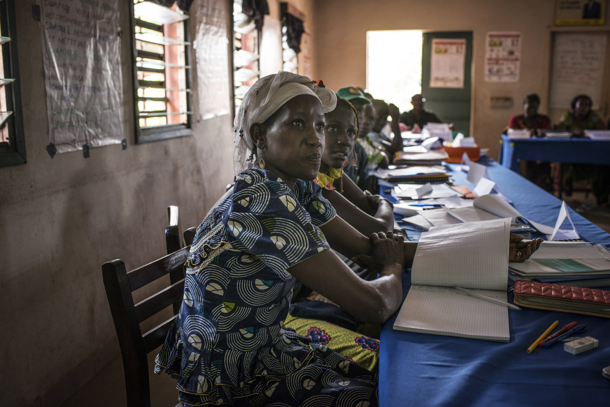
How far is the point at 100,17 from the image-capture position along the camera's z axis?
2.20 meters

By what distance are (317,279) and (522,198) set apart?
1674 millimetres

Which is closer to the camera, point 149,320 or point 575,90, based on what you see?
point 149,320

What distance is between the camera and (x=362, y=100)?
2.43 meters

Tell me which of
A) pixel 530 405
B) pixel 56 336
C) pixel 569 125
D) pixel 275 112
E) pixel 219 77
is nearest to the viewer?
pixel 530 405

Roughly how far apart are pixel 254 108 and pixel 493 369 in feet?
2.57

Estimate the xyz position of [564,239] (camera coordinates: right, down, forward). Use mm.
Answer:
(848, 117, 1492)

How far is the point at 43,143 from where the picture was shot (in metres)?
1.82

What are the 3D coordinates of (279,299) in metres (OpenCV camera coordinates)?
(-0.06, 0.21, 1.02)

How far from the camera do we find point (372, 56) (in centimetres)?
823

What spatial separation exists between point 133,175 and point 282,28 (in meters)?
4.09

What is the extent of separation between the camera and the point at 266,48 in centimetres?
521

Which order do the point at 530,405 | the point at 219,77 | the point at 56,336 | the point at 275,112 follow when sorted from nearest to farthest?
the point at 530,405 < the point at 275,112 < the point at 56,336 < the point at 219,77

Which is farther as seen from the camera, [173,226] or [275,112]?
[173,226]

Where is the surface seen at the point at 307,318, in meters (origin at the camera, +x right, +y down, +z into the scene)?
(0.01, 0.34, 1.33)

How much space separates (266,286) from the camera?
0.97 m

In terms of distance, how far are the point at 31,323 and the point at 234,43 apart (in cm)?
329

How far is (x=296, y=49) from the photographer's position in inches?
248

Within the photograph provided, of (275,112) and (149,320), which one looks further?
(149,320)

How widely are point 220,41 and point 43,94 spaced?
2288 mm

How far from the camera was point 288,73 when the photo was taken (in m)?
1.17

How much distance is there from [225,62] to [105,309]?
2530 millimetres

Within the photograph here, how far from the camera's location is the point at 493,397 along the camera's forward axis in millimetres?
682
